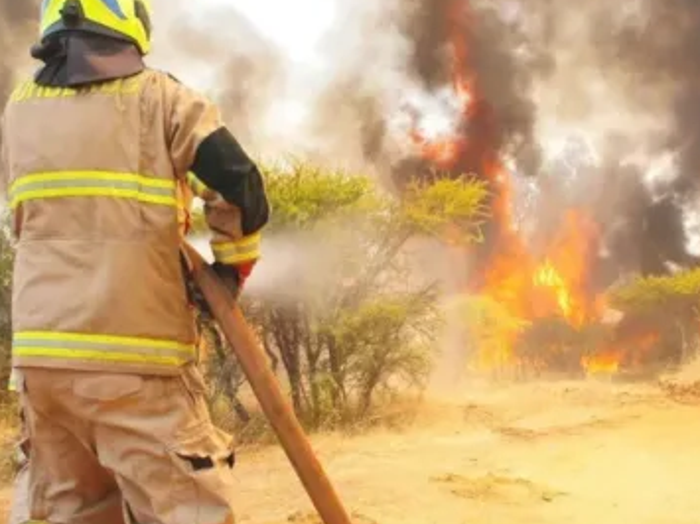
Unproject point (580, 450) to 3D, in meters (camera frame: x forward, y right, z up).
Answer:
(8.25, 2.22, -1.82)

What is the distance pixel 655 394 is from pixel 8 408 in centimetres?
988

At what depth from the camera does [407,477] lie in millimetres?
6969

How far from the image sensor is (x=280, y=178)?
427 inches

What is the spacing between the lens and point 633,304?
2169 cm

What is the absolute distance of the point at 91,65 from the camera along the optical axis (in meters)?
2.48

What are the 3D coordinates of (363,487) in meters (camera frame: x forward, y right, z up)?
(6.61, 0.10, -1.77)

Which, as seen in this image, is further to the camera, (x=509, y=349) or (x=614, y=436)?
(x=509, y=349)

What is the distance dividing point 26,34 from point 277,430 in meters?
23.7

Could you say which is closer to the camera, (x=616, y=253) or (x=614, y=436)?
(x=614, y=436)

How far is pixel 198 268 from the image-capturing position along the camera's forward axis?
2.53m

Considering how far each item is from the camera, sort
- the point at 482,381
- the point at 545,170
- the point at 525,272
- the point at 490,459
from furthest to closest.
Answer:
the point at 545,170 > the point at 525,272 > the point at 482,381 > the point at 490,459

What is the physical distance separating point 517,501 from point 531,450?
243cm

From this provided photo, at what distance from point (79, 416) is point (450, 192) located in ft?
30.1

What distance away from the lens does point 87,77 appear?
2.46 metres

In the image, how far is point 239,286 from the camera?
102 inches

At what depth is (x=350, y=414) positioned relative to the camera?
10.9m

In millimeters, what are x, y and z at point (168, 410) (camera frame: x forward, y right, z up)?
(2376, -518, -425)

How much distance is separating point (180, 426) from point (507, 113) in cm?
2299

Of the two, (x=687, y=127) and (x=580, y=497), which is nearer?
(x=580, y=497)

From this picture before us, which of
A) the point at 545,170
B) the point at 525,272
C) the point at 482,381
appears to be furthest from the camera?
the point at 545,170

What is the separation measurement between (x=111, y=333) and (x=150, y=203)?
0.39m

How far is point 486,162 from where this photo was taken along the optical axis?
2309 cm
